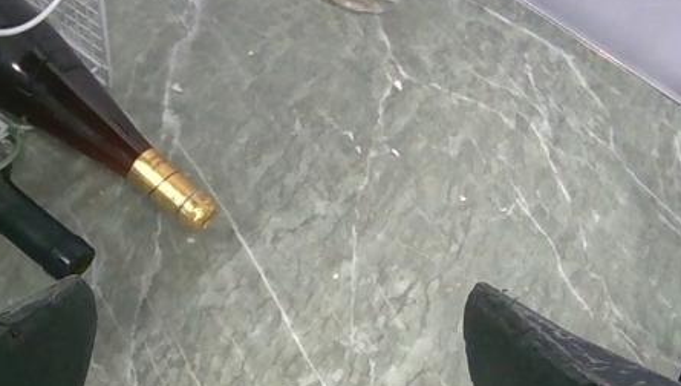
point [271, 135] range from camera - 53.8 cm
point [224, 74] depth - 55.9 cm
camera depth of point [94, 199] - 47.1 cm
